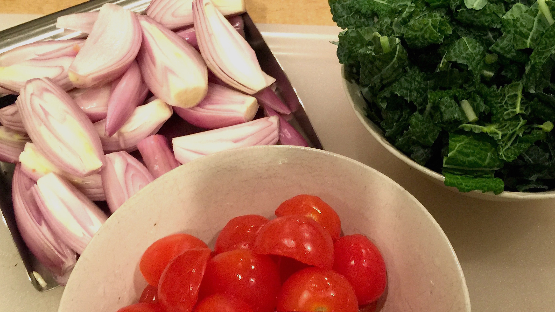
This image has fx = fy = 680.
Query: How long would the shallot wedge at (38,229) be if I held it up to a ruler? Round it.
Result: 2 inches
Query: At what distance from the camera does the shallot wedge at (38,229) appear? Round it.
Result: 12 inches
